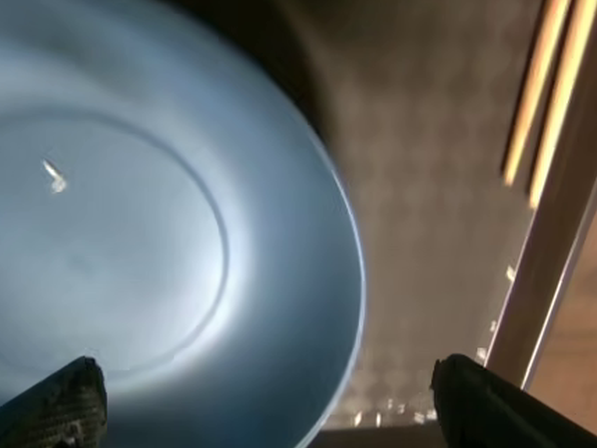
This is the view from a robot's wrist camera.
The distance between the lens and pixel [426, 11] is 16.1 cm.
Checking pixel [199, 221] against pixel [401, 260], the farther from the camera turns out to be pixel [401, 260].
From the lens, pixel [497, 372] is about 23.3 cm away.
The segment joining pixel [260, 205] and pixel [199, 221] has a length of 2.5 cm.
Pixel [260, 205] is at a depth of 17.3 cm.
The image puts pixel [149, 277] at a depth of 17.9 cm.
